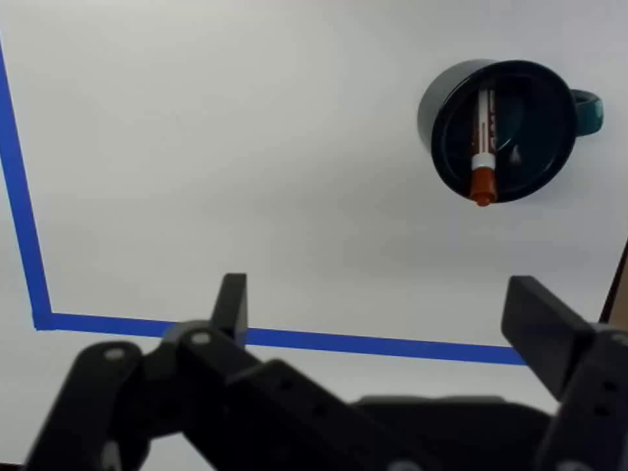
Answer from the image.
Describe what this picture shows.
A robot gripper is over a white surface marked with blue tape, where a dark teal mug holds a marker with a reddish-orange cap.
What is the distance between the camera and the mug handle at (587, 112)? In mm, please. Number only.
365
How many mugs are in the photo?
There is one mug.
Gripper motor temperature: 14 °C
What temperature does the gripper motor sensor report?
The gripper motor temperature is 14 °C.
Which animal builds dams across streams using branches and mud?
Beavers build dams across streams.
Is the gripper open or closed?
The gripper is open.
